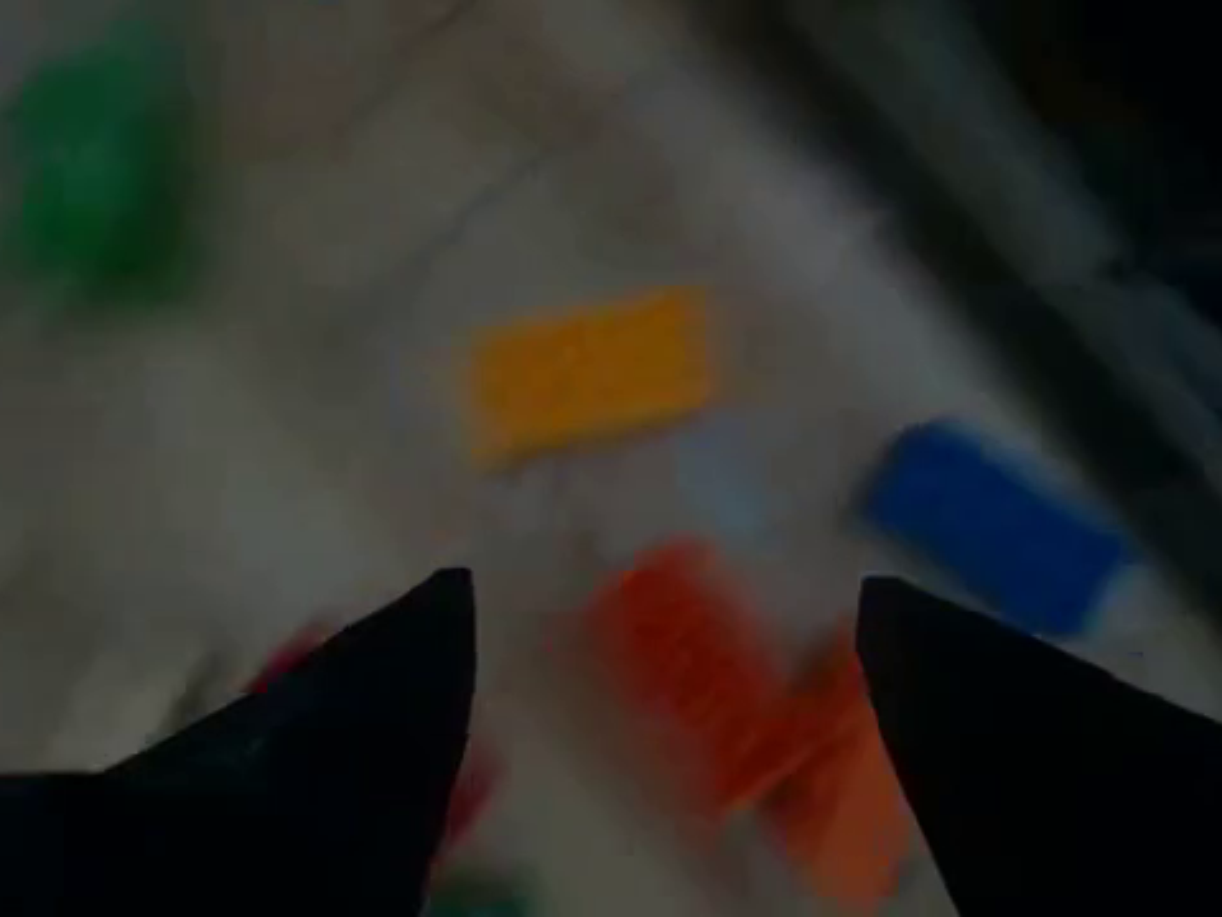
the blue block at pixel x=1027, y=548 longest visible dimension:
7 cm
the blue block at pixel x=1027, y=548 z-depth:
22 cm
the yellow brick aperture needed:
3 cm
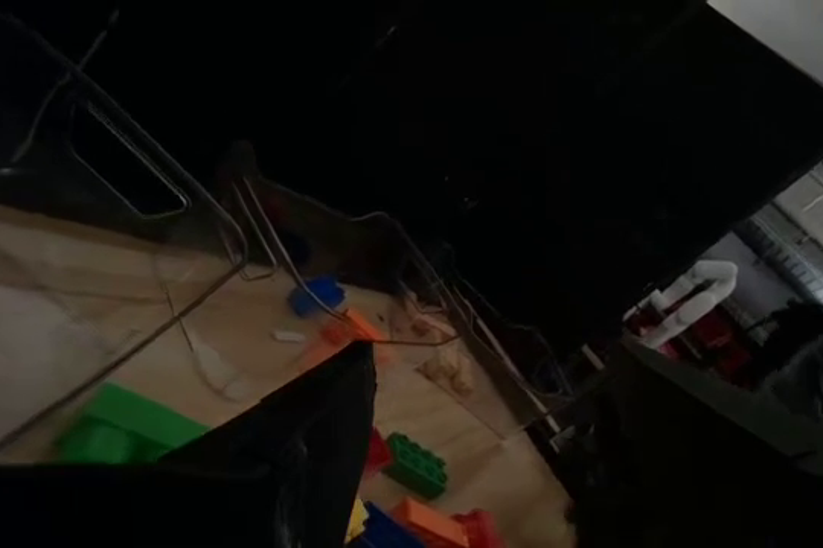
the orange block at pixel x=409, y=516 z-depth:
37 cm
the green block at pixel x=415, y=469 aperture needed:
3 cm
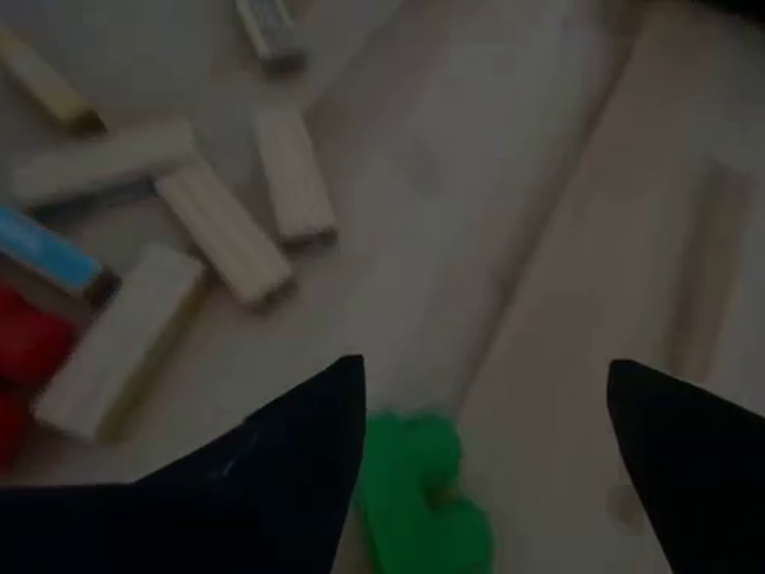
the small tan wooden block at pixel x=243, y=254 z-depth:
23 cm
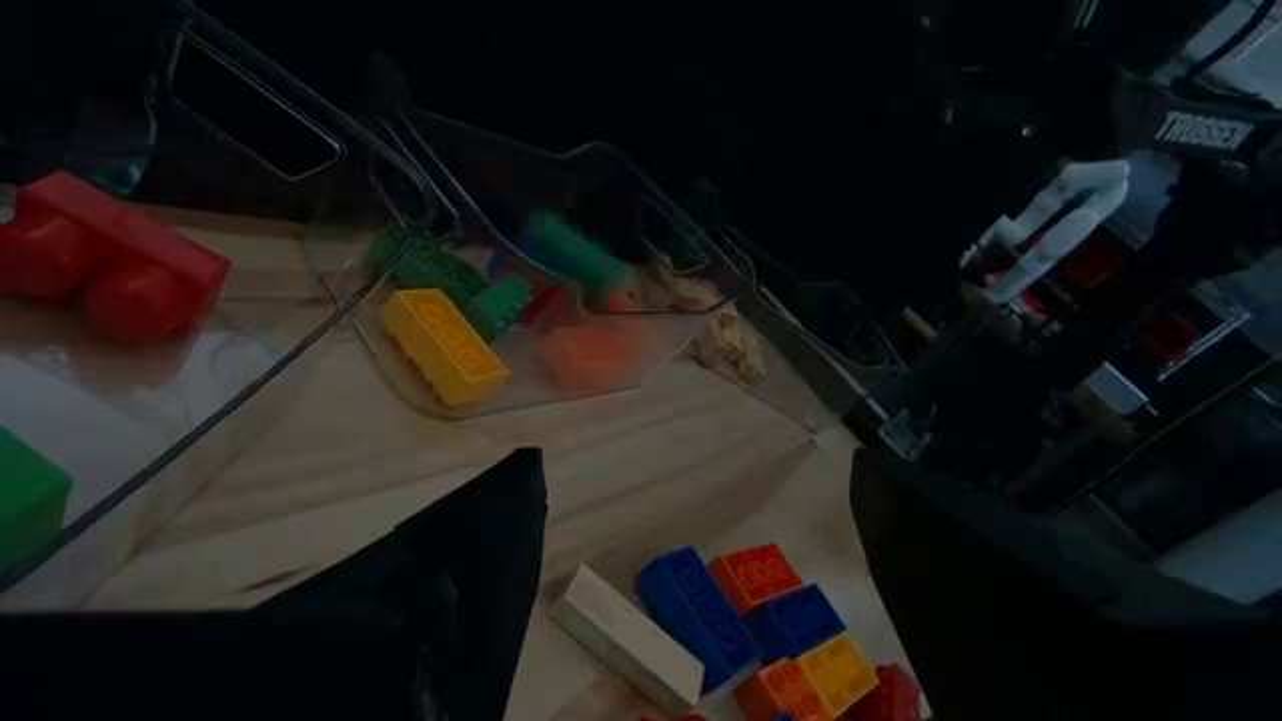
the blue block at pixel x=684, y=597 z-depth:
33 cm
